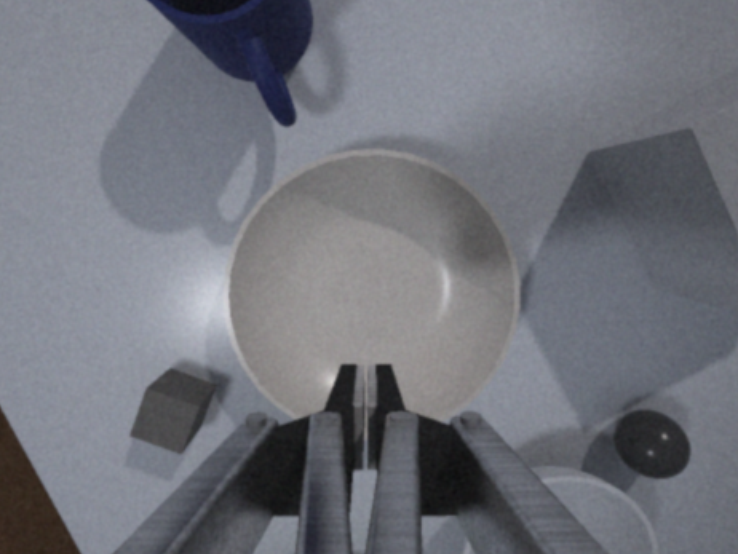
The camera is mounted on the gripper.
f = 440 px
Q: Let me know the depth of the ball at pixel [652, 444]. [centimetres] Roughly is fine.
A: approximately 25 cm
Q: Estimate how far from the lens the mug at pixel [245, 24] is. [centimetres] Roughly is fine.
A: approximately 18 cm
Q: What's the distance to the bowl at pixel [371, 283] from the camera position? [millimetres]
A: approximately 267 mm
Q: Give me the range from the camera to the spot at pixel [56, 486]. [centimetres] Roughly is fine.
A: approximately 29 cm
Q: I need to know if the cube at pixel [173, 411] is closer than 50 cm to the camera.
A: yes
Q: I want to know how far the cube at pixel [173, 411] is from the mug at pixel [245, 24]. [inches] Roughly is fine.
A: approximately 8 in
